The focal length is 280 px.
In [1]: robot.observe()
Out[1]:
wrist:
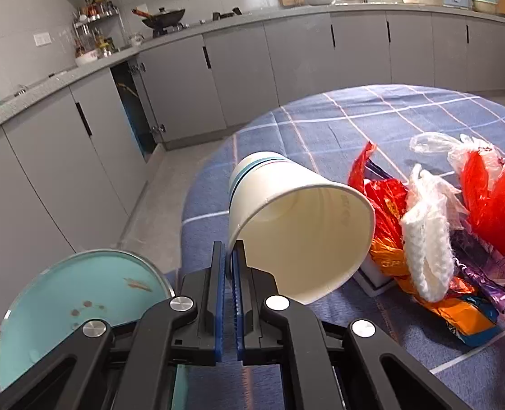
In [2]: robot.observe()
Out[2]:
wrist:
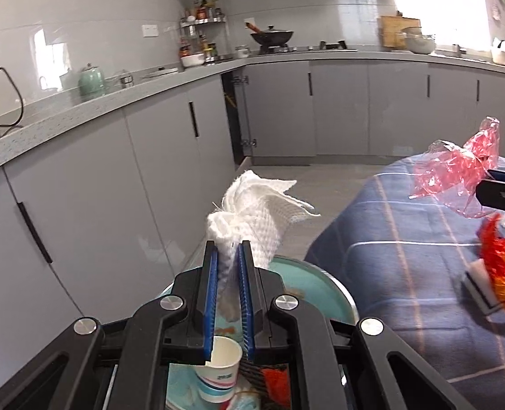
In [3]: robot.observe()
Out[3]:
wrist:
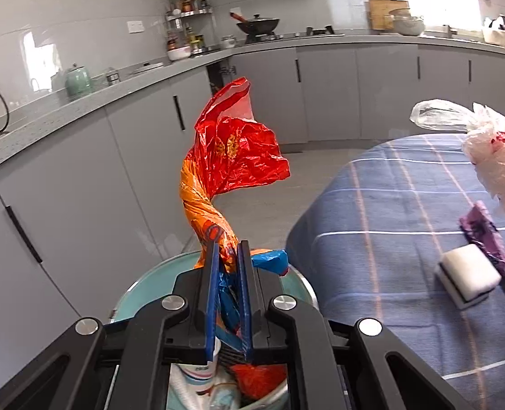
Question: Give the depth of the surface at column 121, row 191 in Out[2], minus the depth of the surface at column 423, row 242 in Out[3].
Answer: 424 mm

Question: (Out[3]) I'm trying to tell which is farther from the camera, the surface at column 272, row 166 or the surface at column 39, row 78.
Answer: the surface at column 39, row 78

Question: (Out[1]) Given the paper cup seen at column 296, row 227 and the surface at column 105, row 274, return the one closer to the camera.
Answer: the paper cup seen at column 296, row 227

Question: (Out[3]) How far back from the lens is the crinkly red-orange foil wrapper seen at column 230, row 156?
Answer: 169 mm

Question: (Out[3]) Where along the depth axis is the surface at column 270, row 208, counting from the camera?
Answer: 1438 mm

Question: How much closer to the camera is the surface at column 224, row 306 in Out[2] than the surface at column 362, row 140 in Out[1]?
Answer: 218 mm

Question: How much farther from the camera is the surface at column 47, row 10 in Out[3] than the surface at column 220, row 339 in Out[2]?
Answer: 443 mm

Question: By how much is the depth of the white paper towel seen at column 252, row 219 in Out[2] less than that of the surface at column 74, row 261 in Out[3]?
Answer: 433 mm

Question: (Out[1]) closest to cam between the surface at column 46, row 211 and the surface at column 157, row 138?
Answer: the surface at column 46, row 211

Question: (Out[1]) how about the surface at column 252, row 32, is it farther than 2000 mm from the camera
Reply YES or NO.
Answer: NO

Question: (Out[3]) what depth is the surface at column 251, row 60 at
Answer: 1627 mm

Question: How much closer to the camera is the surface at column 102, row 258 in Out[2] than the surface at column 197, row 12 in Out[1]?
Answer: 1127 mm

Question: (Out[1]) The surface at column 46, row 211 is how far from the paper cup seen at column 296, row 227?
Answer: 813 mm

